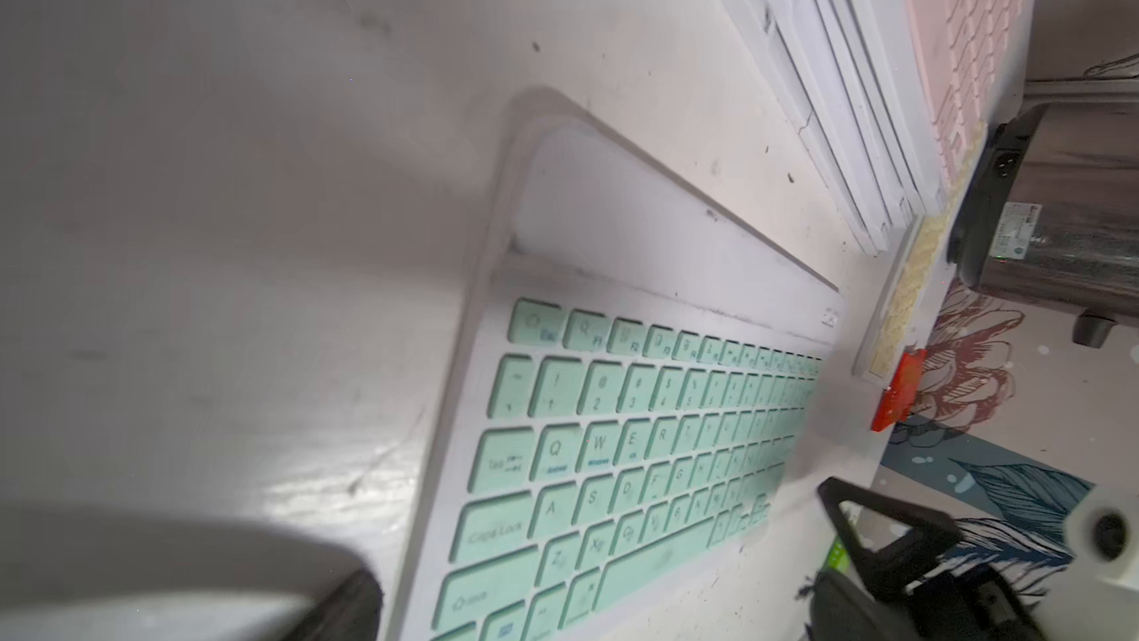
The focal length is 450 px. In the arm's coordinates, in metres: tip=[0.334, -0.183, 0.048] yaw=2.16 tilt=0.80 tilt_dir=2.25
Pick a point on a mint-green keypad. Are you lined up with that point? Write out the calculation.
Mint-green keypad: at (627, 332)
Where the gripper would land if lowered vertically: (504, 508)
Gap right in the image: about 0.045 m
Gap up in the image: about 0.034 m
Image right, in the arm's axes = (cos(yaw), sin(yaw)) = (cos(2.16), sin(2.16)) = (-0.556, 0.831)
Image up, in the arm's axes = (-sin(yaw), cos(yaw)) = (-0.831, -0.556)
Move = gap right * image right + gap up * image up = 0.045 * (-0.556, 0.831) + 0.034 * (-0.831, -0.556) = (-0.053, 0.018) m
Goal = tip + move = (0.334, -0.183) + (-0.053, 0.018) = (0.281, -0.165) m
Length of the move = sqrt((-0.053)^2 + 0.018^2) = 0.056 m
Lined up (within 0.02 m)? 0.056 >= 0.02, so no
